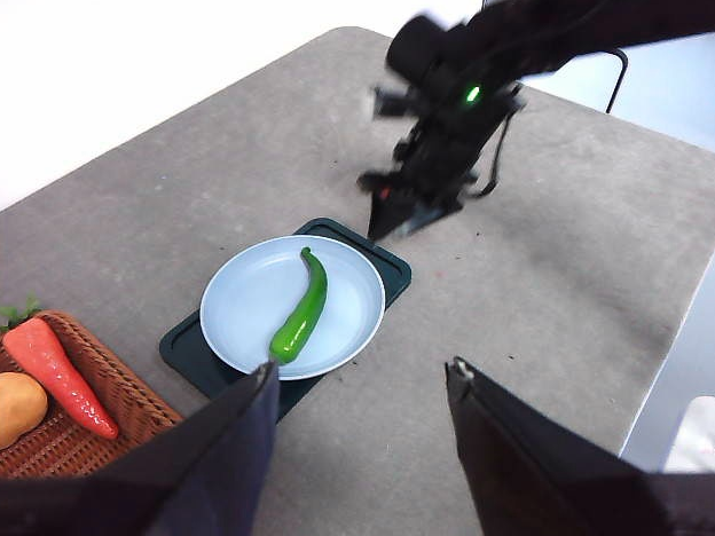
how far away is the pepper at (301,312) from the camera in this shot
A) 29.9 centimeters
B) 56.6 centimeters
B
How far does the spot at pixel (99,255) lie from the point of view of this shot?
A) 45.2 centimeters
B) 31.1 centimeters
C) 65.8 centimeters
C
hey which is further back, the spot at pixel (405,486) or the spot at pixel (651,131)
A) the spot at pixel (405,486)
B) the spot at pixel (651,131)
B
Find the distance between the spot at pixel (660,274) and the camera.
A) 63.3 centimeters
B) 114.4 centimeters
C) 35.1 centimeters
A
